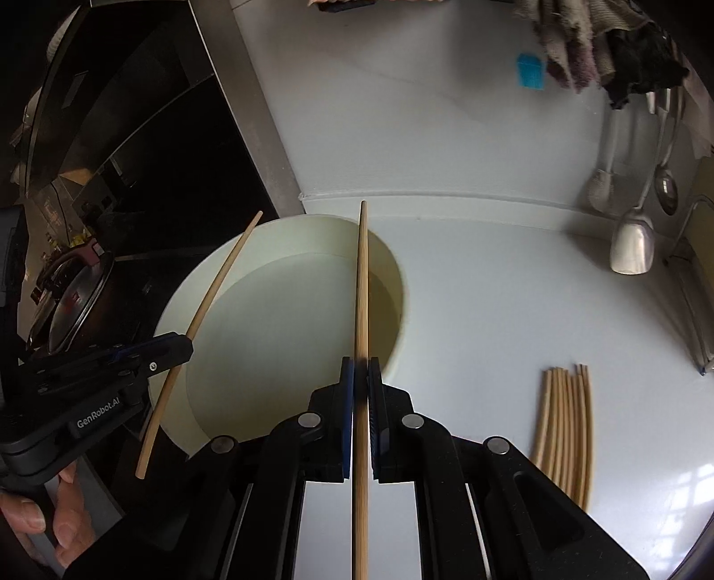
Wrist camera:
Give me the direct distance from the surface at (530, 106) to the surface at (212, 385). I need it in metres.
approximately 0.500m
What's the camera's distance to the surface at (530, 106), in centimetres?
approximately 22.0cm
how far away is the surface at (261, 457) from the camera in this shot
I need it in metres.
approximately 0.061m
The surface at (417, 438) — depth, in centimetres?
approximately 7.1cm
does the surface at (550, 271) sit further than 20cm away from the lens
yep
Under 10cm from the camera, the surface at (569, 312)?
nope
